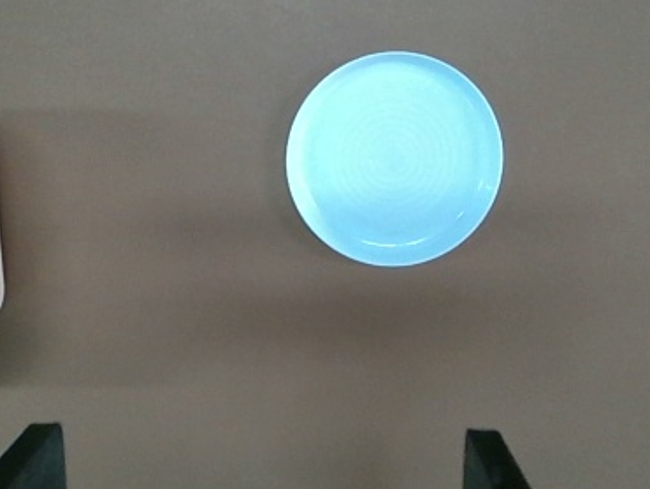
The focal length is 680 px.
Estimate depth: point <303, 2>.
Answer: 56.2 centimeters
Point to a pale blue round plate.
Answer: <394, 159>
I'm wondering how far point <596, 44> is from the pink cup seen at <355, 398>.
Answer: No pink cup in view
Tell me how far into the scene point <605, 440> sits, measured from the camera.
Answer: 66.3 centimeters
